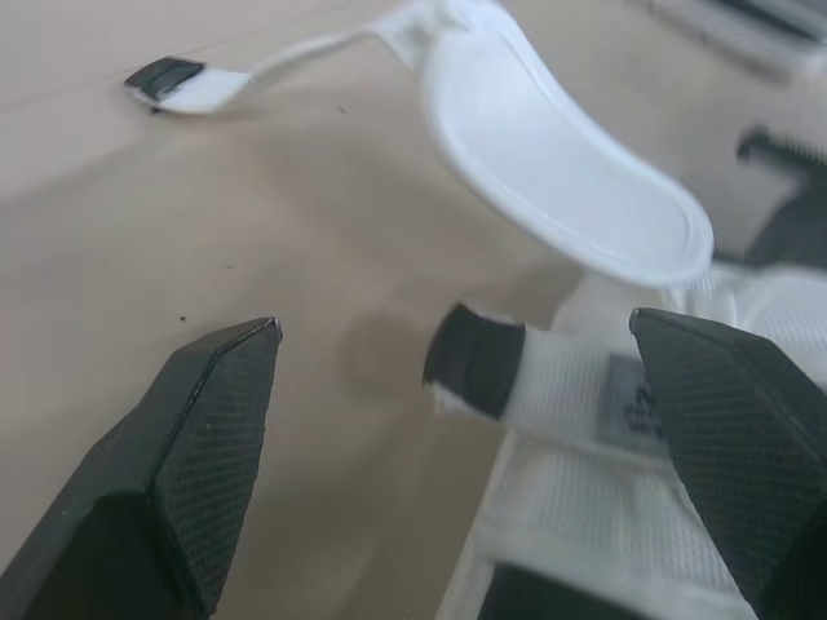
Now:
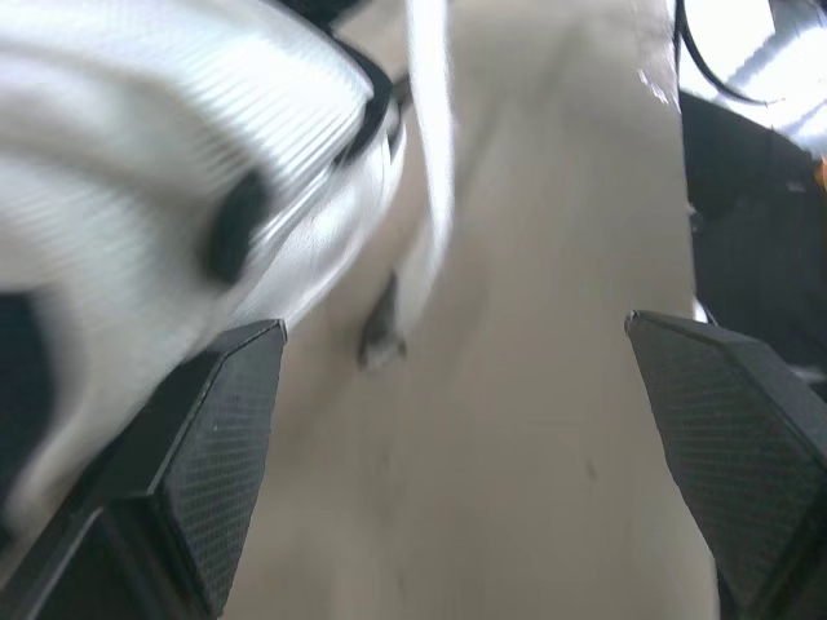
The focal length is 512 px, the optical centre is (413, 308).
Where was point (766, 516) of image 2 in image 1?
on the gripper
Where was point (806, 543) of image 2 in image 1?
on the gripper
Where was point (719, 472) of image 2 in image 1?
on the gripper
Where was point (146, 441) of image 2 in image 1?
on the gripper
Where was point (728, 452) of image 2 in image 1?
on the gripper
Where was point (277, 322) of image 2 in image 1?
on the gripper
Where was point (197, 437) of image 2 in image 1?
on the gripper
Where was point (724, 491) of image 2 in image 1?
on the gripper
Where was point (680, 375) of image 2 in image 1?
on the gripper
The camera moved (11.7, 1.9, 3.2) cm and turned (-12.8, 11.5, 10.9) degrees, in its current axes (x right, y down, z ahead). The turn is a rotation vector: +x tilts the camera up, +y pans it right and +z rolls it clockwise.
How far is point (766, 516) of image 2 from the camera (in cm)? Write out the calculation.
Match in image 1: it moves with the camera, so can't triangulate
Estimated depth ≈ 6.3 cm
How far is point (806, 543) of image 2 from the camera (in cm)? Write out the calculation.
Match in image 1: it moves with the camera, so can't triangulate
Estimated depth ≈ 5.8 cm
